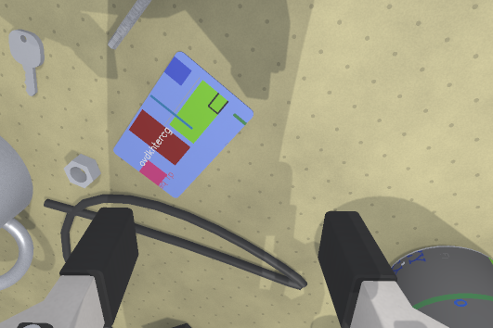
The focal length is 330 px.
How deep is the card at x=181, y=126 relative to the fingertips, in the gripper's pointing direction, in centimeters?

10.0 centimeters.

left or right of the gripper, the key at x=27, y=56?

Left.

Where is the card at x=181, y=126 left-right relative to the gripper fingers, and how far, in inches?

1.1 inches to the left.

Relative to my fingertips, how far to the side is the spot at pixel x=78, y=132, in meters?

0.101 meters to the left.

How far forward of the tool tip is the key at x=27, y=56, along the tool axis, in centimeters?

11.4 centimeters.

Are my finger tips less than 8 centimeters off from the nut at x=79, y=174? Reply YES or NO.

NO.

